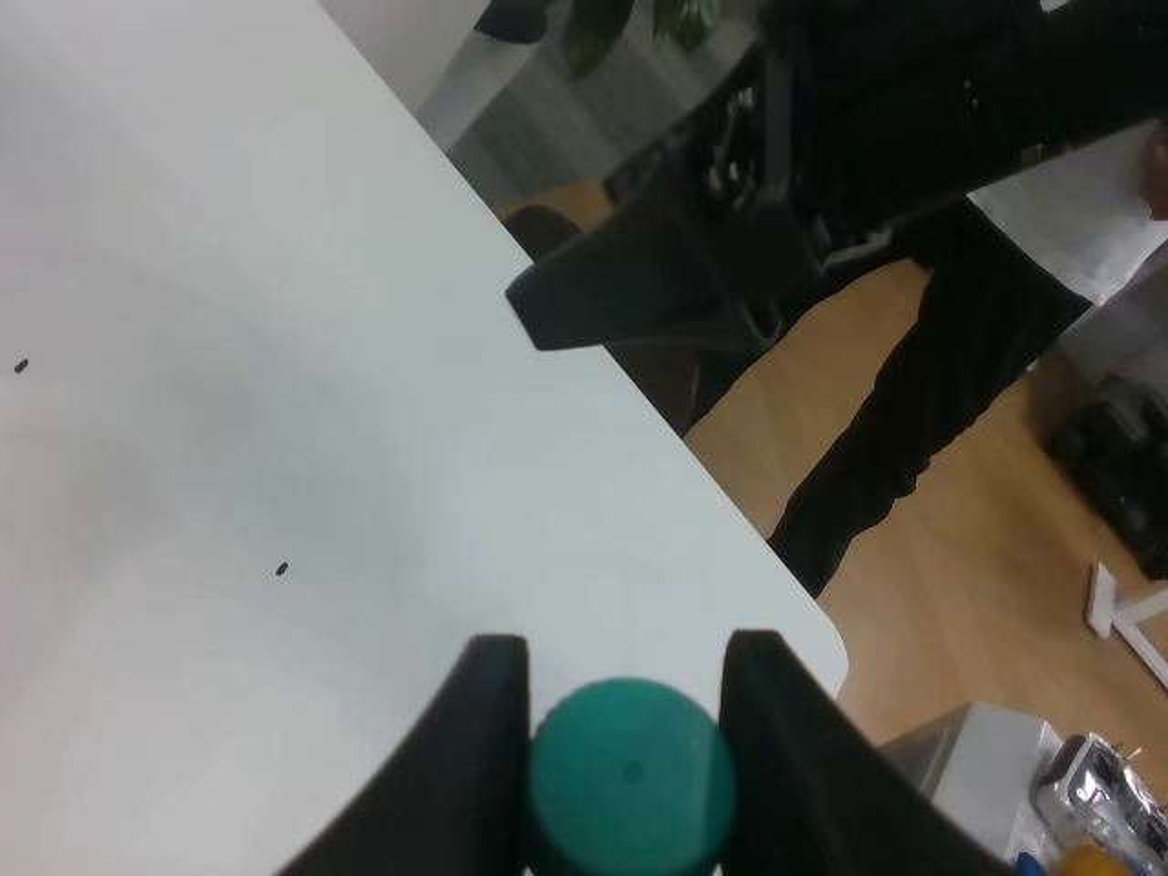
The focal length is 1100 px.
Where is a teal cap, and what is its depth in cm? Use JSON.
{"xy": [630, 776], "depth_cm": 10.2}
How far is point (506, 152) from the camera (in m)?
2.262
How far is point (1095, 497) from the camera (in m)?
3.271
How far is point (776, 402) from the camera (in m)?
2.397
